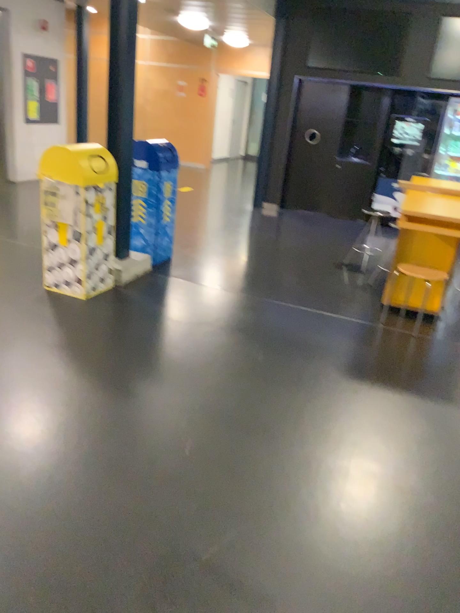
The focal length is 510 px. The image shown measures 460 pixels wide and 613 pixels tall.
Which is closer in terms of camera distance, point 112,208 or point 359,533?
point 359,533

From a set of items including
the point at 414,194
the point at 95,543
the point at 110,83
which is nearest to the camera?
the point at 95,543

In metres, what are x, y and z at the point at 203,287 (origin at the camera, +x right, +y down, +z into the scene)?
(-0.21, -0.10, 4.23)

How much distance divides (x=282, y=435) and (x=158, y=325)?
1342mm

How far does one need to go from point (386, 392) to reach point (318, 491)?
1015 mm

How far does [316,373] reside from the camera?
3068 mm

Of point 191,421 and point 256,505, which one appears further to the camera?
point 191,421

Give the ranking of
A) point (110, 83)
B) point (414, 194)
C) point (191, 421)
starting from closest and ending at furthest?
point (191, 421)
point (414, 194)
point (110, 83)

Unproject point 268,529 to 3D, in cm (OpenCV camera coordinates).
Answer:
(15, 85, 189)

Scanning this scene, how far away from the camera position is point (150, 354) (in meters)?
3.06

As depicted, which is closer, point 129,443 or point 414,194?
point 129,443

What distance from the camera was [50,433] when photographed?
2268mm

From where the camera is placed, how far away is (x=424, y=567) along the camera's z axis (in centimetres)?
180

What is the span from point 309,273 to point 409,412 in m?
2.28

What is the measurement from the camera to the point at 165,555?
68.0 inches

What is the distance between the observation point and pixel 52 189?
3574 mm

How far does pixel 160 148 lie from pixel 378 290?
233 centimetres

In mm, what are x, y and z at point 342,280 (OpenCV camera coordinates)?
(1067, -185, 4789)

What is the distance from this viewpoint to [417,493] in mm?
2170

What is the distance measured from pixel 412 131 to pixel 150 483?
393 cm

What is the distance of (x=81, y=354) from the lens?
9.77 ft

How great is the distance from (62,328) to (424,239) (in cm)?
254

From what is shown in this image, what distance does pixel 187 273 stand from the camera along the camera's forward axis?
452cm
